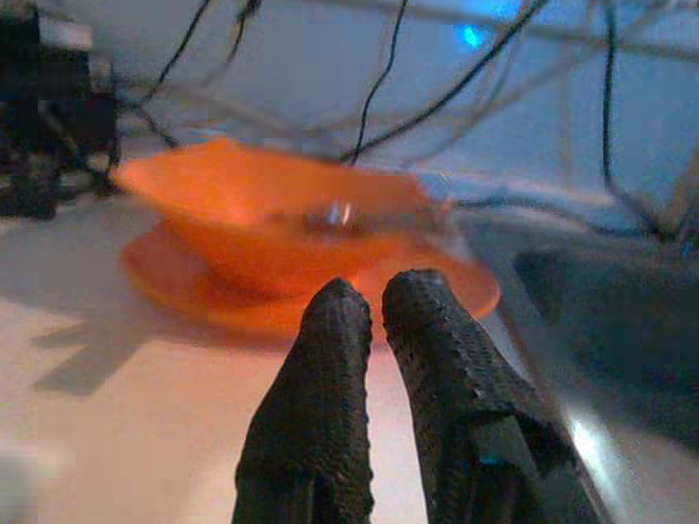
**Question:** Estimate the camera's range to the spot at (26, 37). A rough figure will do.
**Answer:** From the viewpoint of this photo, the spot at (26, 37) is 0.46 m away.

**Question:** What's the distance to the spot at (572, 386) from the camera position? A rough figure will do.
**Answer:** Looking through the camera, the spot at (572, 386) is about 0.25 m away.

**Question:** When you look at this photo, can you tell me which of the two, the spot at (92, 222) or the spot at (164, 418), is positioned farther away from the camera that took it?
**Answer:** Comparing the spot at (92, 222) with the spot at (164, 418), the object at greater depth is the spot at (92, 222).

